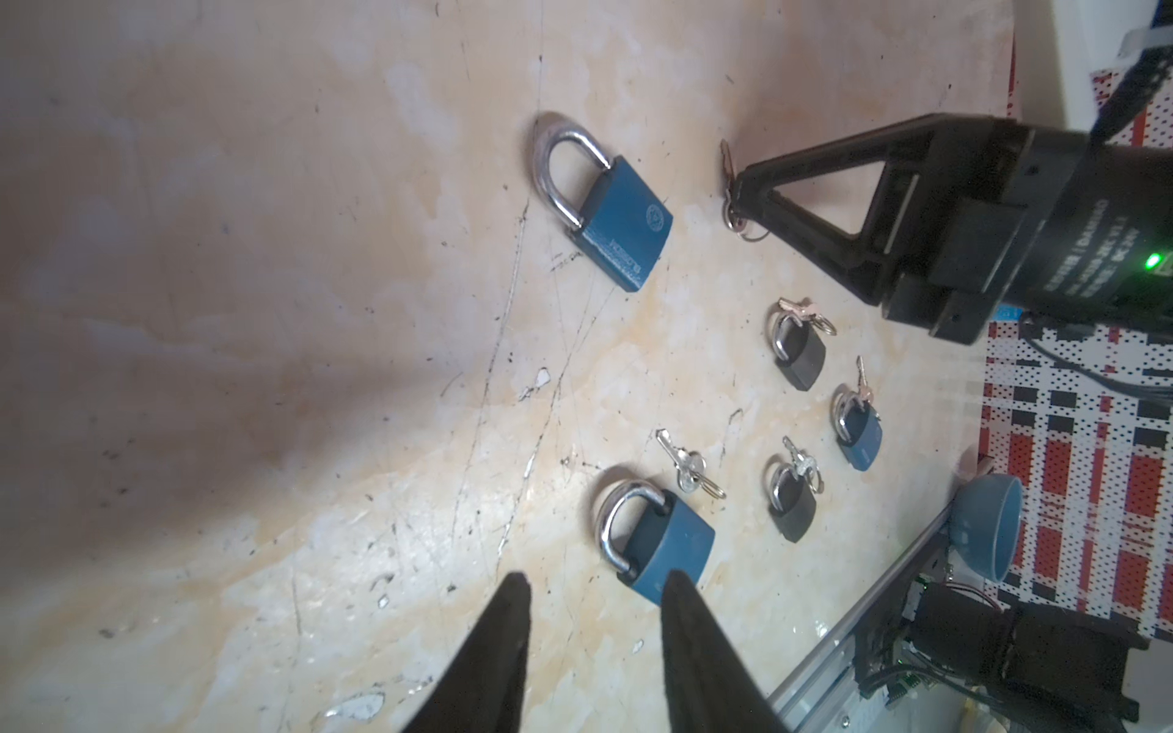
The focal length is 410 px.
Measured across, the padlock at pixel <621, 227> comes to 3.4 cm.
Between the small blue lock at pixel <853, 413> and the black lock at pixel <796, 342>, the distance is 10.5 cm.
